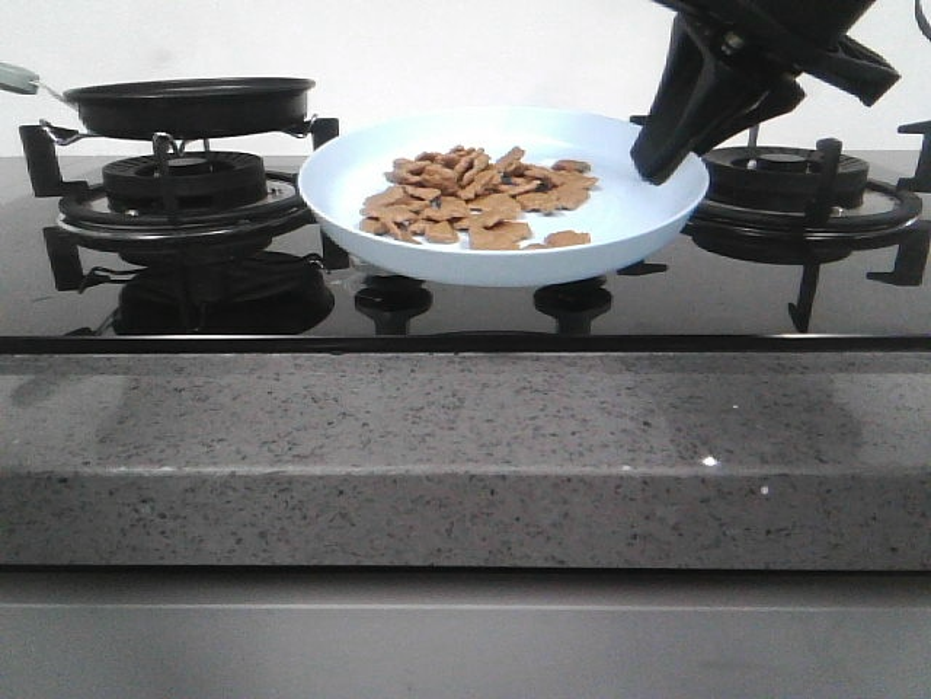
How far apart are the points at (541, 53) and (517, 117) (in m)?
0.39
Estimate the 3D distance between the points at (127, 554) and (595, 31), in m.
0.68
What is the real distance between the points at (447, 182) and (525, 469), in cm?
15.5
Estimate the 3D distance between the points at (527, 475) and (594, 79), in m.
0.62
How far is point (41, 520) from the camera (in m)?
0.24
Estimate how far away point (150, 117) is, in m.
0.44
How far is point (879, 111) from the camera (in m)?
0.77
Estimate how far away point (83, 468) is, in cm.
23.5
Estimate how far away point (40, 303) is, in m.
0.86
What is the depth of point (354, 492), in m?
0.24
